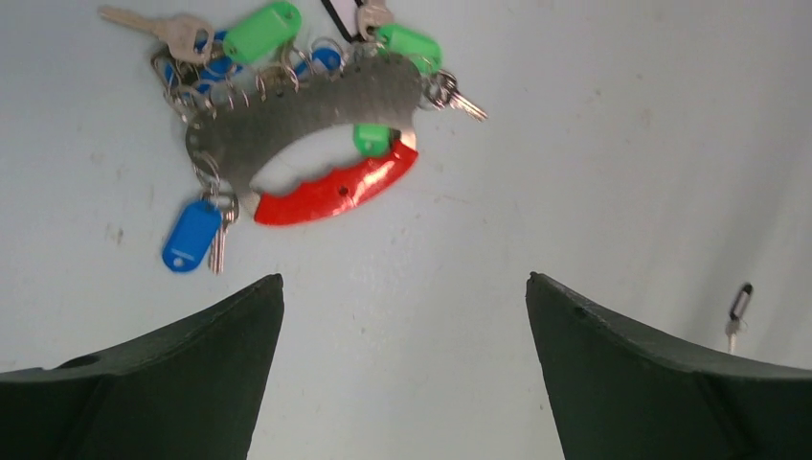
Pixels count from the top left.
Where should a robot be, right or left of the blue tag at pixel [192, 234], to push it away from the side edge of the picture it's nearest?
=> left
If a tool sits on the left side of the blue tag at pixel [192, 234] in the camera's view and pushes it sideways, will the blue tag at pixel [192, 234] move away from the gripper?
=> no
